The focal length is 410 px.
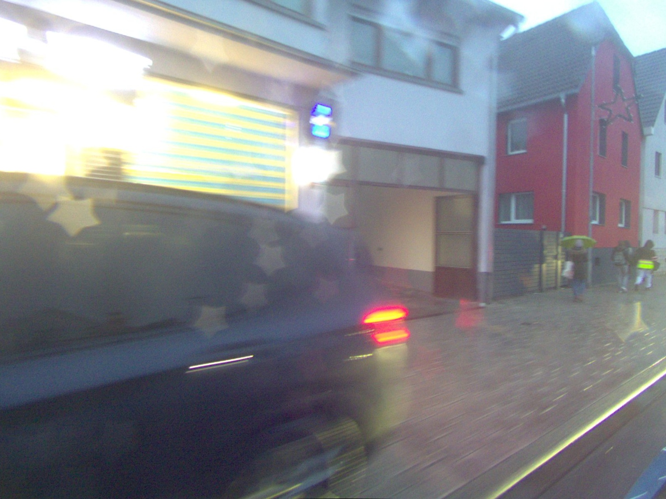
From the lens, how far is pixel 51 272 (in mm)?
1358

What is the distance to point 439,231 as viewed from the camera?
1085 centimetres

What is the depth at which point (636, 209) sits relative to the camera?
18.4 m

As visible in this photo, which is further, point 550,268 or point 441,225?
point 550,268

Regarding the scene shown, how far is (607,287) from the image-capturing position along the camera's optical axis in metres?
14.0

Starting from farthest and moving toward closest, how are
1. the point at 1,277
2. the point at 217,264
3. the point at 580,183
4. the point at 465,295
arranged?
the point at 580,183
the point at 465,295
the point at 217,264
the point at 1,277

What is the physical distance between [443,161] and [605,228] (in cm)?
1016

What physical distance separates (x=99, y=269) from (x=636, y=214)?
22.5m

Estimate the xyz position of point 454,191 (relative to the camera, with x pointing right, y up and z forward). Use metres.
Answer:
(3.26, 1.48, 10.95)

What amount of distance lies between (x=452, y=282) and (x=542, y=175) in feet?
23.5

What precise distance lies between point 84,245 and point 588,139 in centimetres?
1670

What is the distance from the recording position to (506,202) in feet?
54.8

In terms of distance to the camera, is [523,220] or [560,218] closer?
[560,218]

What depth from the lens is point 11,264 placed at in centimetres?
130

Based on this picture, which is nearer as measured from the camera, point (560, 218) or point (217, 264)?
point (217, 264)

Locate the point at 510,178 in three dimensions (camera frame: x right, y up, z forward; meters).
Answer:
(6.96, 2.68, 16.01)

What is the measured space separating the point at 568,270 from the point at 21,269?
468 inches

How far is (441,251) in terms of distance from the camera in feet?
35.7

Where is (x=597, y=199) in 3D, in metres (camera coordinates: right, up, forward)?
(10.60, 1.91, 16.22)

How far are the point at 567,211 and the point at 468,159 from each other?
6550mm

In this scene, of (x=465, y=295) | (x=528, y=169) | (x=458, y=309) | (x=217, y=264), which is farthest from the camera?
(x=528, y=169)

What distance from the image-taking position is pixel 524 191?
51.6 ft

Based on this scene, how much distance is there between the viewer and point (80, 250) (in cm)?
144
